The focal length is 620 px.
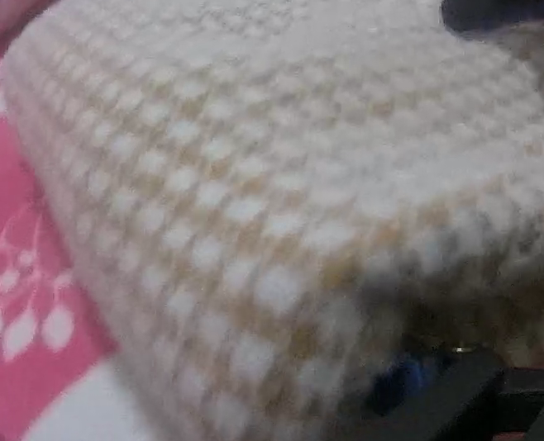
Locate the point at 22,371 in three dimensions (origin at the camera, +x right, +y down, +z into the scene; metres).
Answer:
(-0.079, 0.051, 0.185)

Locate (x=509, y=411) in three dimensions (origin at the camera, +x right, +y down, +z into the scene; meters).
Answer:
(0.040, 0.032, 0.094)

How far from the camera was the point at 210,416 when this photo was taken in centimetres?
12.9

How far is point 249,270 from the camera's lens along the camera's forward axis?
12.6cm

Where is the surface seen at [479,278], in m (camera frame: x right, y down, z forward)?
(0.044, 0.013, 0.124)

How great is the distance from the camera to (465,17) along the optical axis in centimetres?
21.6

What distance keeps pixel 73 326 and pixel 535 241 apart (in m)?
0.15

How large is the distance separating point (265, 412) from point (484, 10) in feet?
0.54

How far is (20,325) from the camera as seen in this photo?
0.675 ft

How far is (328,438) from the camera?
0.12m

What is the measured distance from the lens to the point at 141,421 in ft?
0.54

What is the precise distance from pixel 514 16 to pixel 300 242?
0.14 metres

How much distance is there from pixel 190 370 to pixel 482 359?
65 millimetres

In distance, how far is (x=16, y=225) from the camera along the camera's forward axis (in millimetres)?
272

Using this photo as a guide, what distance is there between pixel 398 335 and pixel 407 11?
6.68 inches

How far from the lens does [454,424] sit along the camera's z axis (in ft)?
0.27

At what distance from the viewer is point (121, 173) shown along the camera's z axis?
0.17m
